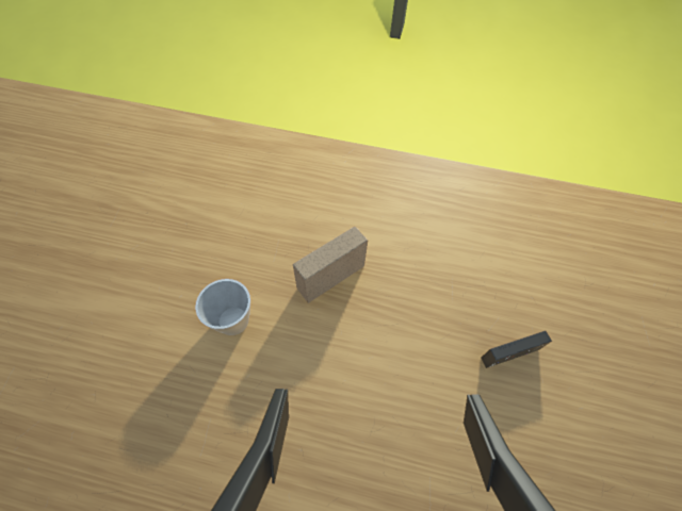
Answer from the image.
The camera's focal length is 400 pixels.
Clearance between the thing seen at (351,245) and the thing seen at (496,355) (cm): 15
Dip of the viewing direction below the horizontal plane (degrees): 59
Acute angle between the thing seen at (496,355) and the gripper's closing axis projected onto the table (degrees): 20
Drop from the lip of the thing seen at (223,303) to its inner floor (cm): 4
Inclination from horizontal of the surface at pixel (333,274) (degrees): 90
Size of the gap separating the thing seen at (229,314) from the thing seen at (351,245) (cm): 5
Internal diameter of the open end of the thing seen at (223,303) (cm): 5
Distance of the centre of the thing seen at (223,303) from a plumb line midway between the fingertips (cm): 17
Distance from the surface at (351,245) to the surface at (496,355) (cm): 17
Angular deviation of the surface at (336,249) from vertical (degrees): 90
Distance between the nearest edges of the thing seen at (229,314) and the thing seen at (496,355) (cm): 23
